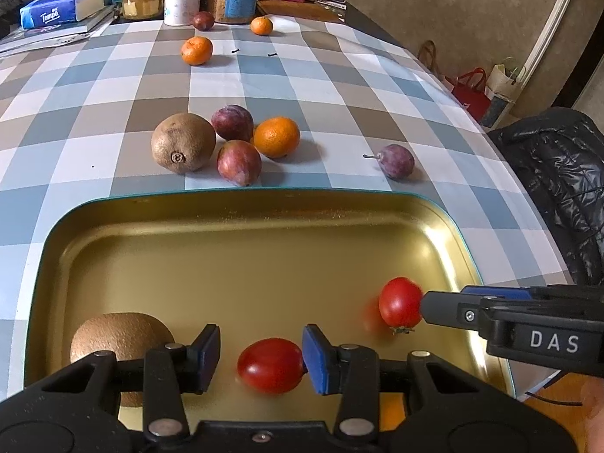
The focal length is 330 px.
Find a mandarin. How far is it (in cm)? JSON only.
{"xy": [276, 136], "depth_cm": 26.2}
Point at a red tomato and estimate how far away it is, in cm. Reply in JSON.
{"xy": [271, 365], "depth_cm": 14.9}
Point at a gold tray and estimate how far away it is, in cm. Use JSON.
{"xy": [425, 216], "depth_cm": 25.1}
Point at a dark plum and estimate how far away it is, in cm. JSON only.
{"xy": [203, 21], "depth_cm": 42.8}
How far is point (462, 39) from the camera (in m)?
1.418
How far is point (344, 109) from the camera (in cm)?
35.7
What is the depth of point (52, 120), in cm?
28.4
